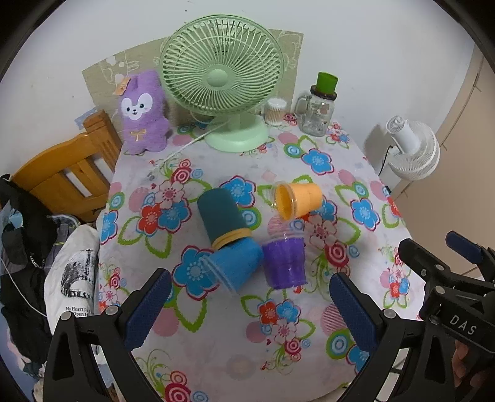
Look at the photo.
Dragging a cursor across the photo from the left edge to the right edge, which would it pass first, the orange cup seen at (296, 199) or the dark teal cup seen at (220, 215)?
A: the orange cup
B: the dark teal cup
B: the dark teal cup

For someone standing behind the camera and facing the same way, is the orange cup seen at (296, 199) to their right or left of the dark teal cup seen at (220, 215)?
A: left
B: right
B: right

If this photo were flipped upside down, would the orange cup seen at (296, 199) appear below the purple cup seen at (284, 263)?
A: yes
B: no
A: yes

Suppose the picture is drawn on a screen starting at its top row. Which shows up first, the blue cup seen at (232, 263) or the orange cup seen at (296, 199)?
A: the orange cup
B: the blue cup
A: the orange cup

